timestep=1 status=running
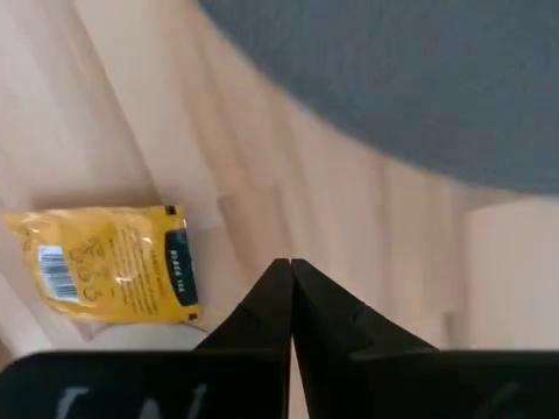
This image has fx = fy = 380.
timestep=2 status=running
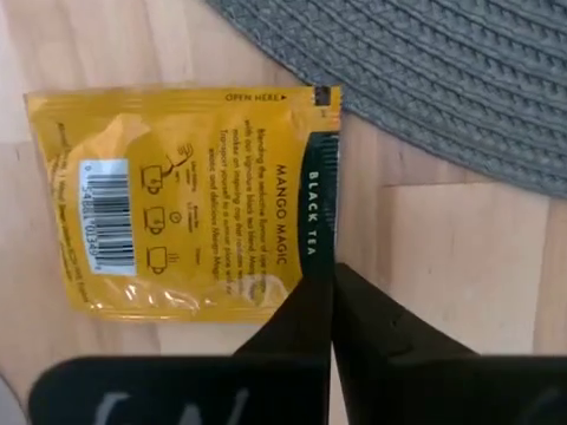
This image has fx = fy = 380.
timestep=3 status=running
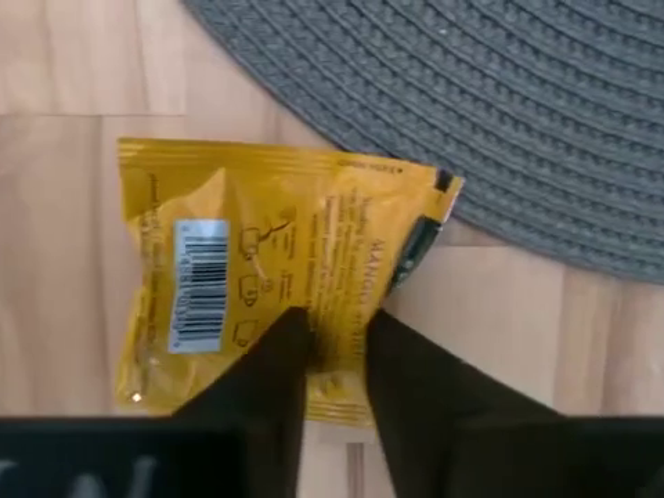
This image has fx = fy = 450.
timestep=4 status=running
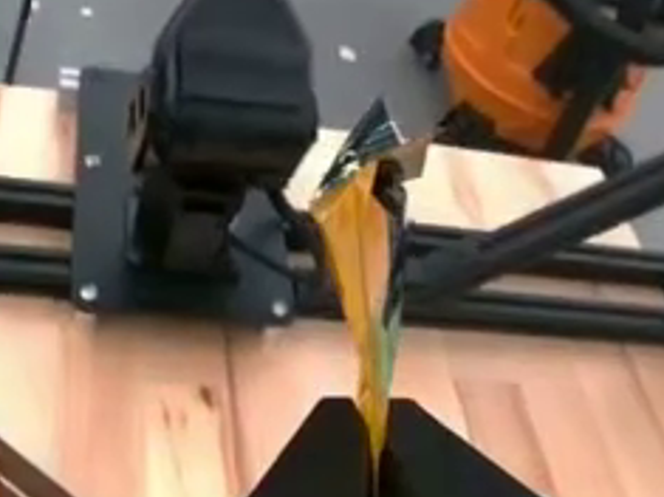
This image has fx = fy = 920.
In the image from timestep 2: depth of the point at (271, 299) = 0.102 m
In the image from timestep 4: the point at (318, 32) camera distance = 2.459 m
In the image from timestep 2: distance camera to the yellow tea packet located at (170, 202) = 0.096 m
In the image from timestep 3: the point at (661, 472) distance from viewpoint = 0.039 m
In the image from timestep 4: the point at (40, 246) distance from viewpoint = 0.514 m
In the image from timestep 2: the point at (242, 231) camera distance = 0.097 m
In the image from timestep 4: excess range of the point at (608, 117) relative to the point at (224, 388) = 1.702 m
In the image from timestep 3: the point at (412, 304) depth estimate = 0.098 m
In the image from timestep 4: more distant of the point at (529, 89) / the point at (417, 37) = the point at (417, 37)
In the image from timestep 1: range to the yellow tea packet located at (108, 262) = 0.154 m
